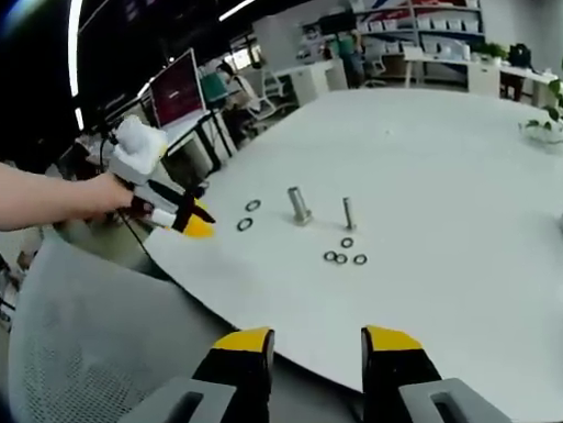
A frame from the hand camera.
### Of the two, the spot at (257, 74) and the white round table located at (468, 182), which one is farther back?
the spot at (257, 74)

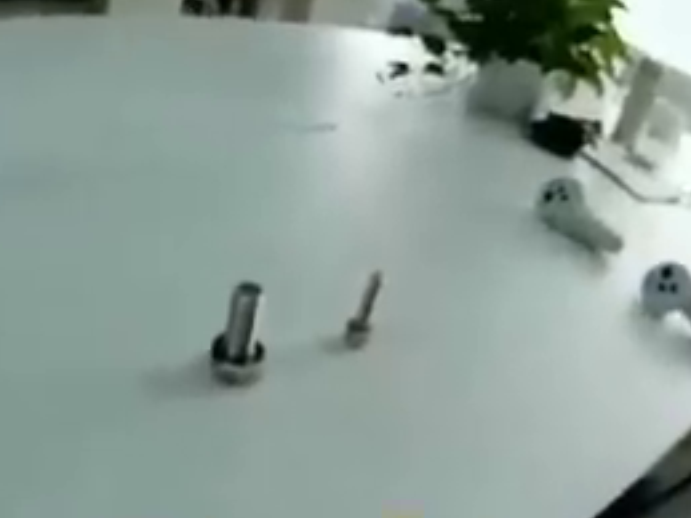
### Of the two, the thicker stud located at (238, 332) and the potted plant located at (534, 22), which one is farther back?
the potted plant

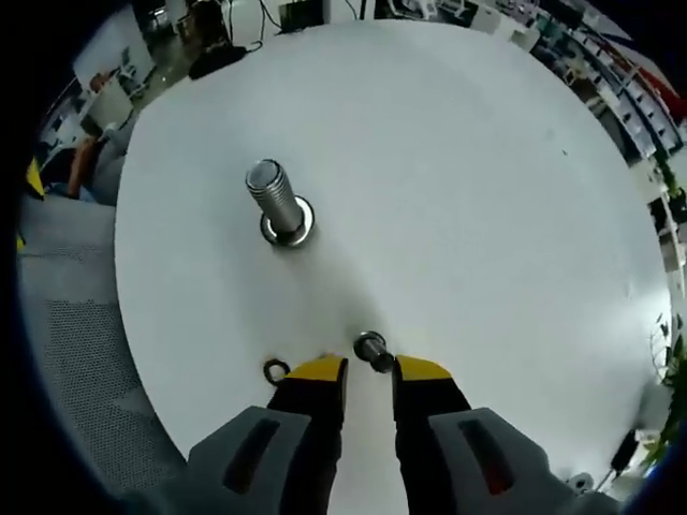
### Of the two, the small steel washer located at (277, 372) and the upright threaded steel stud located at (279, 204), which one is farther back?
the small steel washer

